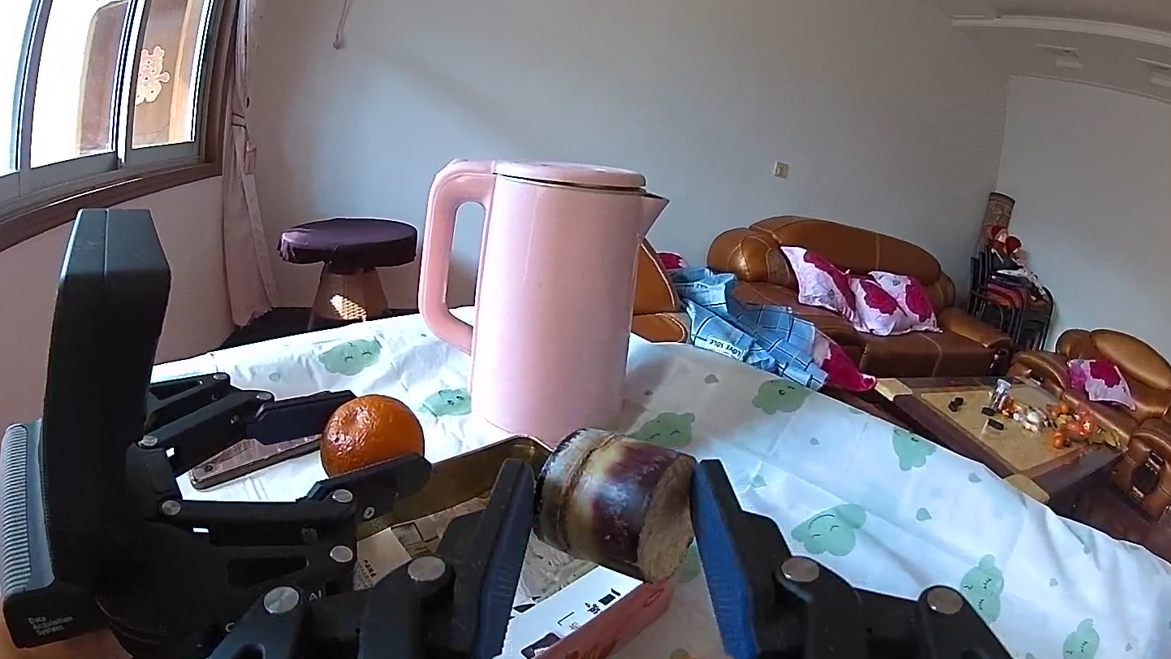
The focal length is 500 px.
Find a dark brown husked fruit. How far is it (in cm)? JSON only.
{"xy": [613, 497], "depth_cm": 10.7}
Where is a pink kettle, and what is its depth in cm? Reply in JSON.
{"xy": [546, 344], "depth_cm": 37.9}
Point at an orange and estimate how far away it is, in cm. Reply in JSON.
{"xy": [374, 428], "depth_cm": 18.1}
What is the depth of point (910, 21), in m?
2.546
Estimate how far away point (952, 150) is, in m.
3.045
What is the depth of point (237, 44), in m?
1.372
